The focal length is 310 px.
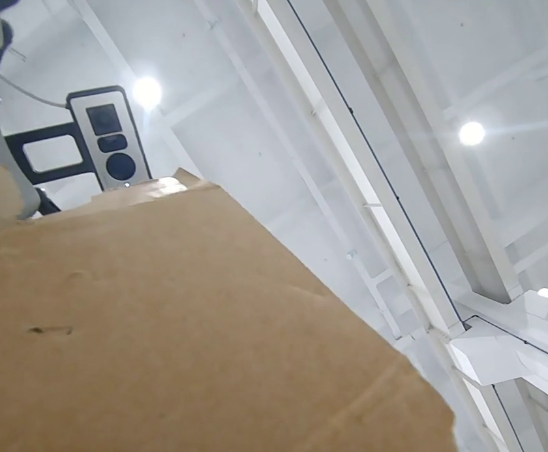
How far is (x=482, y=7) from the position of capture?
3.89m

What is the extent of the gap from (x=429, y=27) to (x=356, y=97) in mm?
1166

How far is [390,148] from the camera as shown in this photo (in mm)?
4770

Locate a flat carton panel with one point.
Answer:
[130,400]

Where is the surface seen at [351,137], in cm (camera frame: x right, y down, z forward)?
(106.7, -121.5, 445.4)

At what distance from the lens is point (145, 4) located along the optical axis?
5306 mm

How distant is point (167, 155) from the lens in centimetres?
576.0

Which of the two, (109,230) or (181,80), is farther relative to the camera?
(181,80)

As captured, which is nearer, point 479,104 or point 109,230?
point 109,230

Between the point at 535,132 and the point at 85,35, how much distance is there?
6.93 meters

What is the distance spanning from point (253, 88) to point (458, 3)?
2.97 m

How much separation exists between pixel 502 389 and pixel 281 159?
515.0 cm

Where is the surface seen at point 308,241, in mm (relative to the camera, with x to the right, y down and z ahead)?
(650, 295, 5821)

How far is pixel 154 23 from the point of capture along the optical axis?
5365mm

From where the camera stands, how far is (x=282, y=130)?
5.41 metres

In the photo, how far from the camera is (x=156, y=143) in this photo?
5.72 metres

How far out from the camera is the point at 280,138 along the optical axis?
17.976 ft
